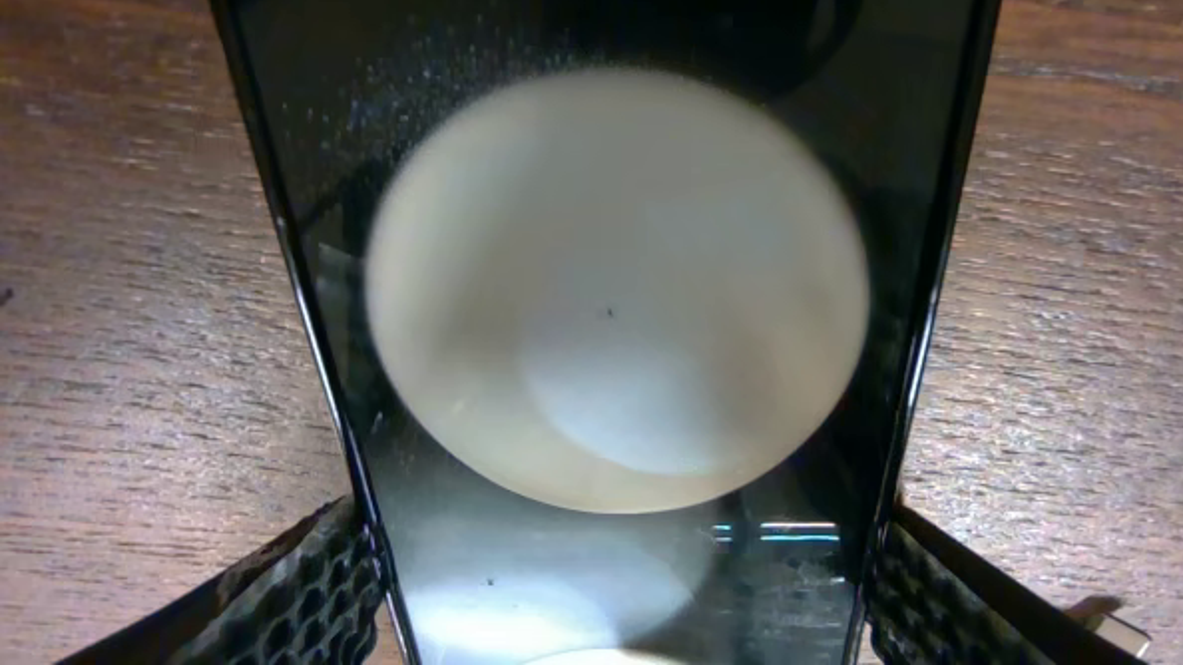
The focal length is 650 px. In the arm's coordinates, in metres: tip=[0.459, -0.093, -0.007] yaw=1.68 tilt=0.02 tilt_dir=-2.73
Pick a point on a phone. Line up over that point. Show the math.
Phone: pixel (379, 34)
Spot straight below the gripper: (632, 536)
Gap right in the picture ≈ -0.025 m
Gap up in the picture ≈ 0.068 m
Picture right, in the arm's axes = (cos(yaw), sin(yaw)) = (cos(1.68), sin(1.68)) = (-0.109, 0.994)
Picture up, in the arm's axes = (-sin(yaw), cos(yaw)) = (-0.994, -0.109)
Move = gap right × picture right + gap up × picture up = -0.025 × (-0.109, 0.994) + 0.068 × (-0.994, -0.109) = (-0.065, -0.032) m
Goal = tip + move = (0.459, -0.093) + (-0.065, -0.032) = (0.394, -0.125) m
Length of the move = √((-0.065)² + (-0.032)²) = 0.072 m
Lined up before moving (within 0.02 m)? 0.072 ≥ 0.02, so no
